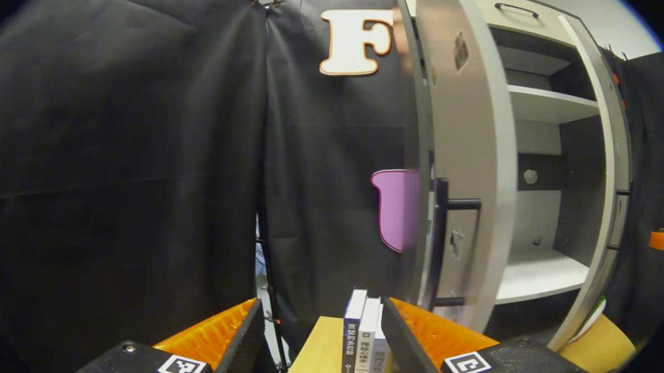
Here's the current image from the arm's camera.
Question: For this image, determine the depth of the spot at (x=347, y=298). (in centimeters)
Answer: I'd say 84.8 cm.

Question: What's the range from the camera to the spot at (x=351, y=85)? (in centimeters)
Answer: Looks like 72.3 cm.

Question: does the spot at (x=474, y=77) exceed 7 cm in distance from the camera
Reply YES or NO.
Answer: YES

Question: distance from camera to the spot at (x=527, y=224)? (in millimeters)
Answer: Maybe 580 mm.

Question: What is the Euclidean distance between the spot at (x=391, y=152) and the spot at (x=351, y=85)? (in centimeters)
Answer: approx 26.0 cm

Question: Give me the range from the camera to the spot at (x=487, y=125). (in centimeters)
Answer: Around 14.7 cm.

